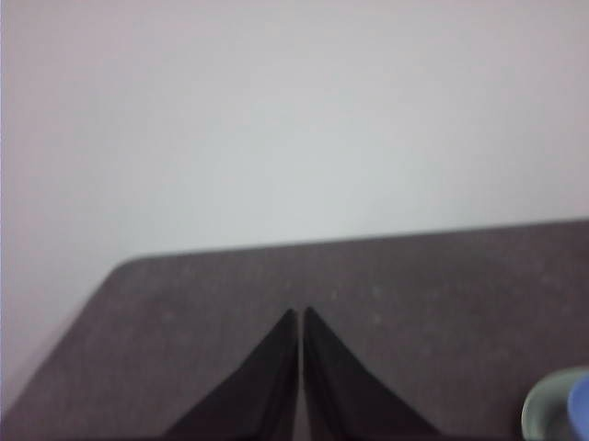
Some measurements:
Determine the distance from the spot at pixel (513, 390) to the spot at pixel (389, 95). Measure in mm. Leave out the unit.
=> 474
How far back from the lens is the spot at pixel (317, 324)? Measure in mm. Leave out the unit.
=> 106
I'd like to know the distance between the spot at pixel (317, 324) and the spot at pixel (395, 198). Measure in mm. Leave out the unit.
=> 689
Can you measure the spot at pixel (46, 21) to the spot at pixel (425, 388)? Measure in mm. Leave out the unit.
=> 718
In this photo, does the spot at pixel (425, 388) lie less than 700 mm from the point the shot was taken from? Return a boolean.
=> true
